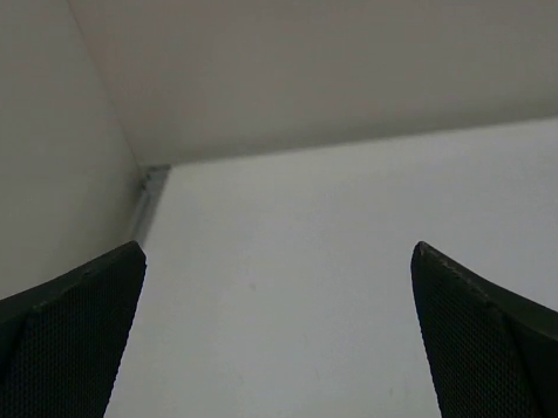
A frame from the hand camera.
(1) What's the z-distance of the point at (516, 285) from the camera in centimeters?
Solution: 47.0cm
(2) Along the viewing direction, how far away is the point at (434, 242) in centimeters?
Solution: 53.5cm
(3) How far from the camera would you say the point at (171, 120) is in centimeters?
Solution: 74.2cm
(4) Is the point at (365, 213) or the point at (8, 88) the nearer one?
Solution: the point at (8, 88)
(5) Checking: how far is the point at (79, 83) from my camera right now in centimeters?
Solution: 62.5cm
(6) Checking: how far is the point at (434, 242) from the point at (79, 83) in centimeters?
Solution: 50.7cm
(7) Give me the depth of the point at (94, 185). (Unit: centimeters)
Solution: 64.1cm
